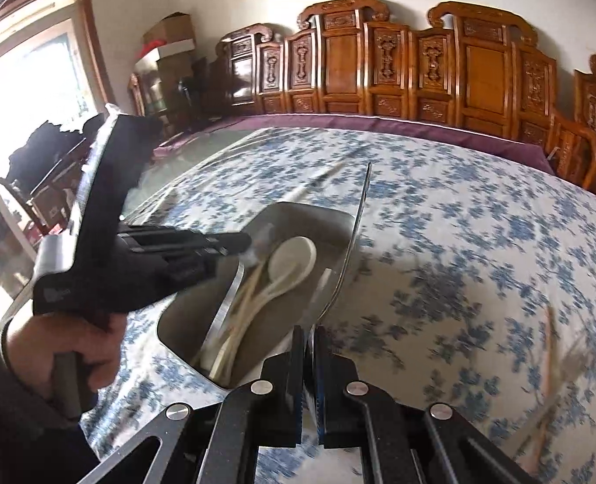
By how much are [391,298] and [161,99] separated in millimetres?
1989

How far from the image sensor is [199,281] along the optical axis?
0.498 feet

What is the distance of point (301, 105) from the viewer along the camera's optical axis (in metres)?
1.397

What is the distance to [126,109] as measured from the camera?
161.1 cm

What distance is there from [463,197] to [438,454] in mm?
414

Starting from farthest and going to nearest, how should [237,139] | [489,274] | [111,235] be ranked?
1. [237,139]
2. [489,274]
3. [111,235]

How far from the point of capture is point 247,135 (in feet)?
2.600

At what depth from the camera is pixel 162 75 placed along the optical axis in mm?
1455

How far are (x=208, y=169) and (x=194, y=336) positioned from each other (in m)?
0.478

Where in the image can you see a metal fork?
(572,358)

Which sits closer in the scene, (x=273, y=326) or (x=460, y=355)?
(x=460, y=355)

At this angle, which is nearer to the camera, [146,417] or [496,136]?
[146,417]

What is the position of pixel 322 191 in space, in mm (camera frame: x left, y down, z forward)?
(-40, -82, 432)

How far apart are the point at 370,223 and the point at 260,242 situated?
14.7cm

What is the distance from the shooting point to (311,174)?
0.487 m

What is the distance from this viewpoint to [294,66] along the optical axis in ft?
4.289

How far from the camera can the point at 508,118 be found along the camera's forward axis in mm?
800

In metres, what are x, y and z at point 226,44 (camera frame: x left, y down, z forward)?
(0.509, -1.396, 1.463)
